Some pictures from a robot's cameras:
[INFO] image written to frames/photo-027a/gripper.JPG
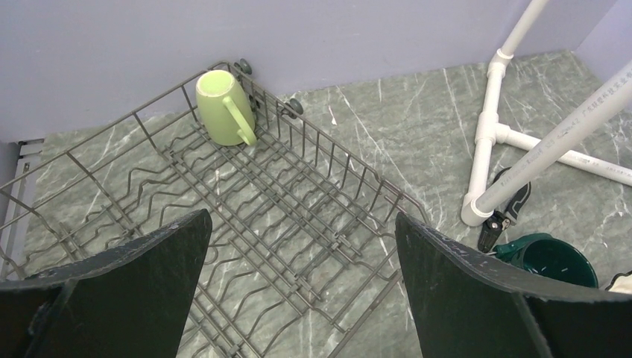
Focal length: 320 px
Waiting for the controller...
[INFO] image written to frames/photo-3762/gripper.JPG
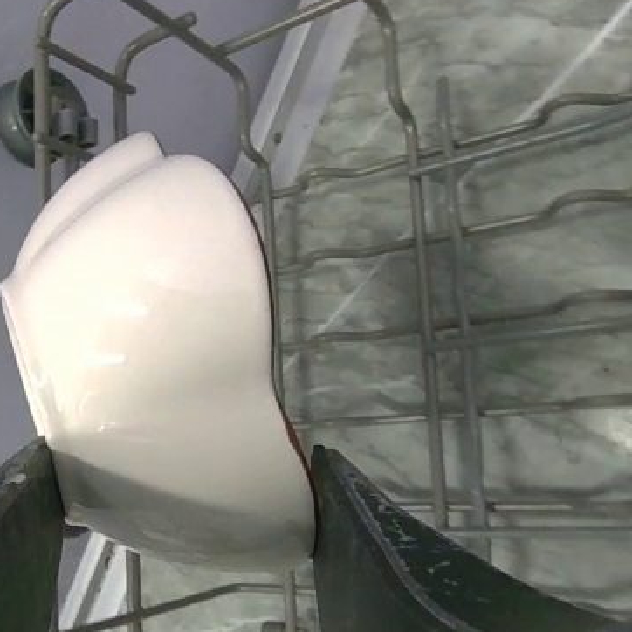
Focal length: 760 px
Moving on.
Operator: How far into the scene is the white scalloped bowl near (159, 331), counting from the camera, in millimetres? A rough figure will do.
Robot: 120 mm
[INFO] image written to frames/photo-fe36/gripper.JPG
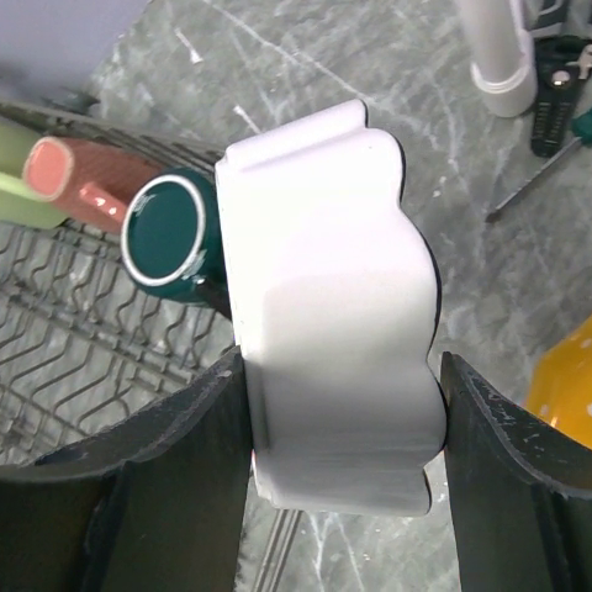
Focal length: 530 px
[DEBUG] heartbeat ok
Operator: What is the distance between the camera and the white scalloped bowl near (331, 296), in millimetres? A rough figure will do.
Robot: 124 mm
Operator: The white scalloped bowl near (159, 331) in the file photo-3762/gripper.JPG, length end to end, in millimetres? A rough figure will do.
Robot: 77 mm
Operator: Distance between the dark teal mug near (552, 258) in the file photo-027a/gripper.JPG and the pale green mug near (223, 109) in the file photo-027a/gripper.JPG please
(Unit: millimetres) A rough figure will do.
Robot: 501 mm
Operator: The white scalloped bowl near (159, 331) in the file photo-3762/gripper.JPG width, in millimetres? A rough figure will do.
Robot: 44 mm
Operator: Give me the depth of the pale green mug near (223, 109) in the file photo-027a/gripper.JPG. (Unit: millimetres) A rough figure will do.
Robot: 480 mm
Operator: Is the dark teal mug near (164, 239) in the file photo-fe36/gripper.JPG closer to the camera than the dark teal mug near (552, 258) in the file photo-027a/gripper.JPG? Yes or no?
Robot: yes
